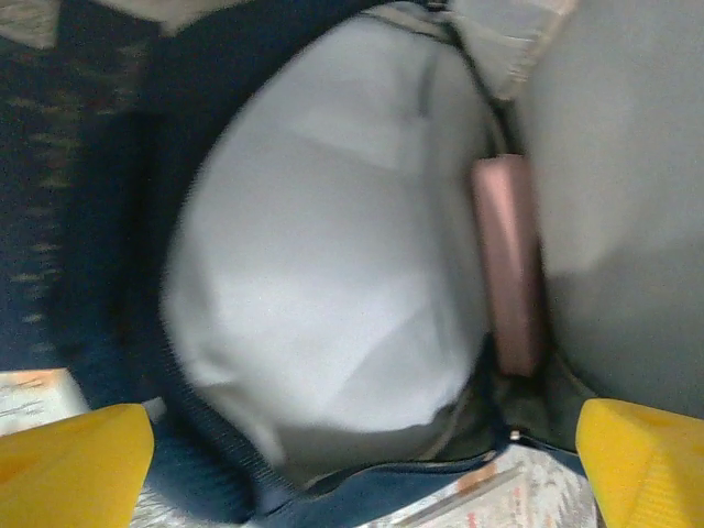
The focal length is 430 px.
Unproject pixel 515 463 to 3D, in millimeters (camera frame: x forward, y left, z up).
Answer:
(477, -179, -223)

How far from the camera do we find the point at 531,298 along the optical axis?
0.348 meters

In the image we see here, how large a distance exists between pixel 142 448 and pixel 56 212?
151mm

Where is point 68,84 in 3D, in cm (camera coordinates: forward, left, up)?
(20.6, 13.9, 8.8)

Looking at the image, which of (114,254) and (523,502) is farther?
(523,502)

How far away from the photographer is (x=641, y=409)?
85mm

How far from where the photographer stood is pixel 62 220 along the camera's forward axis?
19.7 cm

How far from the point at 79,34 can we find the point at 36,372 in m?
0.165

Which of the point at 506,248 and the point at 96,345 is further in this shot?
the point at 506,248

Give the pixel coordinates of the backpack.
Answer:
(319, 275)

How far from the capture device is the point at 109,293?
20.7cm

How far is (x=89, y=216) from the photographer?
8.08 inches

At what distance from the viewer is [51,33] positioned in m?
0.204

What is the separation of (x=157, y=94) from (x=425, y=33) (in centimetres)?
21.1

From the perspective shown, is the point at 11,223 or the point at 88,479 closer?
the point at 88,479

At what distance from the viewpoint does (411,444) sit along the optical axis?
28.0 cm

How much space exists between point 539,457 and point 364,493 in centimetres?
38.5

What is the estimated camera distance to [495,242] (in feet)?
1.139
